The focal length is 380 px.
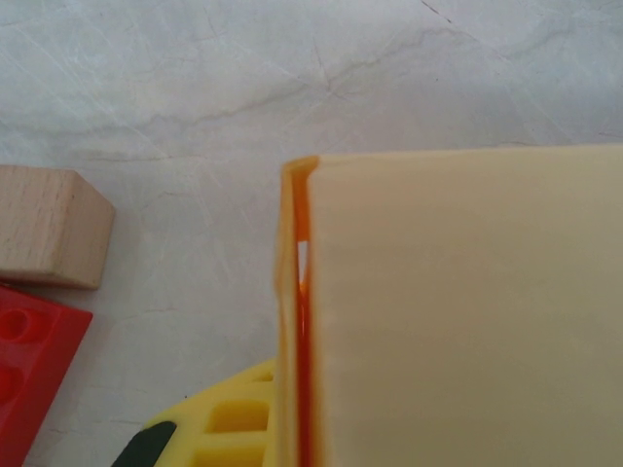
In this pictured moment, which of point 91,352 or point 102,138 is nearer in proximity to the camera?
point 91,352

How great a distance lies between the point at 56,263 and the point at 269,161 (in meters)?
0.08

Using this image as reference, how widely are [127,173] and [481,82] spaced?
5.96 inches

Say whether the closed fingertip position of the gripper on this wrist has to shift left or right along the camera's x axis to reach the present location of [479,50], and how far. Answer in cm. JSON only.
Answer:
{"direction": "right", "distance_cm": 7.8}

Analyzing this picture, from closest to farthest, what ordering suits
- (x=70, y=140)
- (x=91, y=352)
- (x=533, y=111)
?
1. (x=91, y=352)
2. (x=70, y=140)
3. (x=533, y=111)

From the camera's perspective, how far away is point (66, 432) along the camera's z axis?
0.11 meters

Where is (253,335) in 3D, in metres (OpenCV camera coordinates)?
(-0.017, 0.033, 0.127)

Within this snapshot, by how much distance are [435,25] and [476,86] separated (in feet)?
0.12

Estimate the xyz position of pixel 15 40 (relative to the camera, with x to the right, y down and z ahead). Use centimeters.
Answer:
(-11.6, -7.8, 15.1)

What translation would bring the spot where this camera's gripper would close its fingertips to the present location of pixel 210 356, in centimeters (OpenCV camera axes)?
(-3.2, 0.4, 3.1)

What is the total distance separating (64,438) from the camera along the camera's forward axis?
0.370ft

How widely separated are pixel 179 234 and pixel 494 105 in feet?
0.46

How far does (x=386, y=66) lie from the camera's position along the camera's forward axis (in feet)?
0.54

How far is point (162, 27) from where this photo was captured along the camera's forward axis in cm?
15.9

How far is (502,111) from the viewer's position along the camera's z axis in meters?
0.16

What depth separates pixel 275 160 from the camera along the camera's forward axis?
146 millimetres

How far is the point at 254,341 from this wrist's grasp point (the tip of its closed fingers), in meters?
0.04

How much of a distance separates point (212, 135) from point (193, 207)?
3.0 cm

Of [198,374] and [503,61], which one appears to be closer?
[198,374]

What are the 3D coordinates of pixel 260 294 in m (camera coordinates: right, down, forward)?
(-0.016, 0.020, 0.131)

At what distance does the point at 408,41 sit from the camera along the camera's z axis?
16.9 cm

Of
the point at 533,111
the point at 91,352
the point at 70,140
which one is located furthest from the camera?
the point at 533,111

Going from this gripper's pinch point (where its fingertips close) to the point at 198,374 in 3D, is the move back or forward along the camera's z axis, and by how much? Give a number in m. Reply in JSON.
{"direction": "forward", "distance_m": 0.029}

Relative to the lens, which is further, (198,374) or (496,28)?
(496,28)

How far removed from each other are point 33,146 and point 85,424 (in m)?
0.10

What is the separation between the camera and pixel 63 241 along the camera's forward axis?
0.337 ft

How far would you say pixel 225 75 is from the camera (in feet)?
0.51
